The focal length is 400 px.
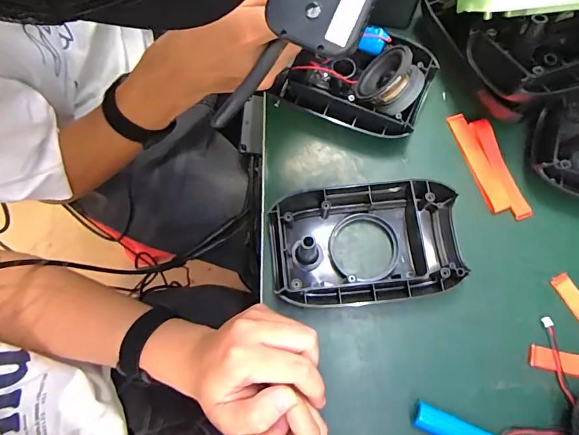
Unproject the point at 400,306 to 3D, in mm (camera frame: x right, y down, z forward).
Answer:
(95, 76, 341)

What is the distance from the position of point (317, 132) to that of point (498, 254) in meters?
0.199

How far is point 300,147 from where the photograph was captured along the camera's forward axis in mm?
393

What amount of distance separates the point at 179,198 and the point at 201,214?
0.038 meters

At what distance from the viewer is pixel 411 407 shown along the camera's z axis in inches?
12.83

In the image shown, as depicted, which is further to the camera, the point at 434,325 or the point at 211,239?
the point at 211,239

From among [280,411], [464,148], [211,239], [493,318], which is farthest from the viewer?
[211,239]

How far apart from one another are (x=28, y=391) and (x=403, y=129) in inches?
15.60

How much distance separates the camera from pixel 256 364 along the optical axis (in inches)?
10.82

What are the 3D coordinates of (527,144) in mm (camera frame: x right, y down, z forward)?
(222, -68, 373)

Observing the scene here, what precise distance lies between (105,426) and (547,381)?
404 millimetres

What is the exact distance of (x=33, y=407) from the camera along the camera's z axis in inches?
13.60

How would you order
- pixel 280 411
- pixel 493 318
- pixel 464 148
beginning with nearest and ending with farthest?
pixel 280 411 < pixel 493 318 < pixel 464 148

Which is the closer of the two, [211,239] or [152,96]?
[152,96]

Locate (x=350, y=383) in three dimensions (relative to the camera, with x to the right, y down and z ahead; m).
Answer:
(0.051, 0.139, 0.336)

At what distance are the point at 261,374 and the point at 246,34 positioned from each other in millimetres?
236

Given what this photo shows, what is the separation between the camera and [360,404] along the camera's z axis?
33.1 cm

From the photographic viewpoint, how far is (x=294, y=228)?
0.354m

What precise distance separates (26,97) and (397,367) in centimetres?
41.2

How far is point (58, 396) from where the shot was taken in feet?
1.203

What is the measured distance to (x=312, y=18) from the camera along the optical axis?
19.3 cm

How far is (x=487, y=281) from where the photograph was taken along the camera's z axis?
346 mm

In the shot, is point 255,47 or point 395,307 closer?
point 255,47
